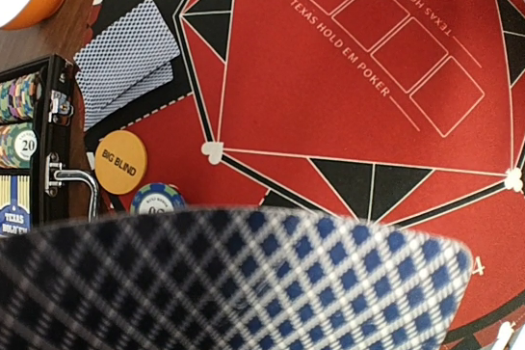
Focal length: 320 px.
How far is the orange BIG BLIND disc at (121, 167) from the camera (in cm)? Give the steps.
True size ≈ 4.8 cm
Edge pixels: (121, 130), (121, 194)
Size in the image = 194 − 130 = 64 px
Distance from the camera = focal length × true size ÷ size in the image = 320 × 4.8 ÷ 64 = 24.0 cm
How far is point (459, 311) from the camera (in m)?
0.157
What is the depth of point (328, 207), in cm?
19.1
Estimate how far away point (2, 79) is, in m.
0.260
